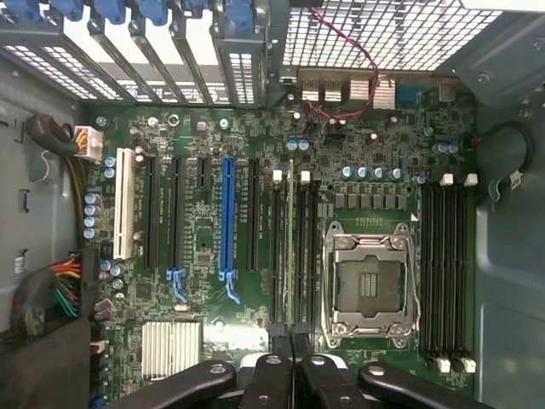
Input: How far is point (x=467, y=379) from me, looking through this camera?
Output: 28.0 cm from the camera.
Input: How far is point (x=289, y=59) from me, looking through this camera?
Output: 23.4 cm from the camera.
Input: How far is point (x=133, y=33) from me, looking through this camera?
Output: 16.9 cm from the camera.
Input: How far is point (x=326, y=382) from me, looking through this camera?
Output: 8.6 cm from the camera.
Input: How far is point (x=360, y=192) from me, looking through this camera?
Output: 28.0 cm from the camera.
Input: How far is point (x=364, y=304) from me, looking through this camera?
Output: 27.5 cm from the camera.
